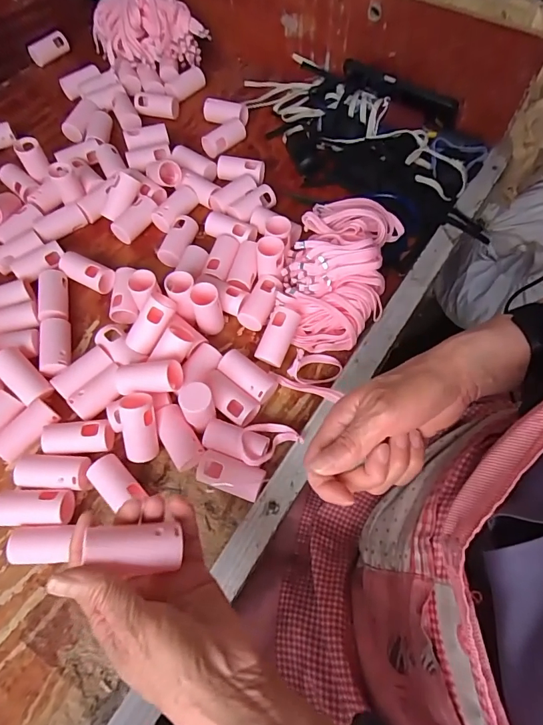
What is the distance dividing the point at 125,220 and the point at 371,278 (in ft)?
1.043

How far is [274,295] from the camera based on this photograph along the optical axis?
1.590 ft

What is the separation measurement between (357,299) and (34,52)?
2.429ft

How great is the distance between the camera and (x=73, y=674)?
350 mm

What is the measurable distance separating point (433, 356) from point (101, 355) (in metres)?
0.338

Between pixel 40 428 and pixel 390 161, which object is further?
pixel 390 161

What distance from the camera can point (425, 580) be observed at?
0.310m

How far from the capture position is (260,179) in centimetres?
58.2

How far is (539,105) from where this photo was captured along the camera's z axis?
62.5cm

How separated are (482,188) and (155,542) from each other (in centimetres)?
58.3

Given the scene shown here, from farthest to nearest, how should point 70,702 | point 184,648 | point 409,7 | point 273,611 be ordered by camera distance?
point 409,7 → point 273,611 → point 70,702 → point 184,648

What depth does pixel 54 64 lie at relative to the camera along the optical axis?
0.760 m

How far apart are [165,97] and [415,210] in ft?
1.408

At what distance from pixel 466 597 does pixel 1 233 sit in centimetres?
61.0

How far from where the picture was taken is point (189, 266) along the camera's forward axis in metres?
0.527

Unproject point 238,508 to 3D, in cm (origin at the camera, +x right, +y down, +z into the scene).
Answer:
(-3.2, 14.0, 41.0)

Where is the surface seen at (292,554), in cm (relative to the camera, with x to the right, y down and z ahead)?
(2.4, 21.8, 48.3)

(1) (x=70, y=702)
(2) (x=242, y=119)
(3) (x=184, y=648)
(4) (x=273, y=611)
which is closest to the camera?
(3) (x=184, y=648)

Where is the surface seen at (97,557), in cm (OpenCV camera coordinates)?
(-10.6, 11.9, 26.0)

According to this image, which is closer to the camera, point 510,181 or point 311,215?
point 311,215

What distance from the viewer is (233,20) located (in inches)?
27.62

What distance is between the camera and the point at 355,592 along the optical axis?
407 mm

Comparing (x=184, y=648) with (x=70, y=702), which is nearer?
(x=184, y=648)
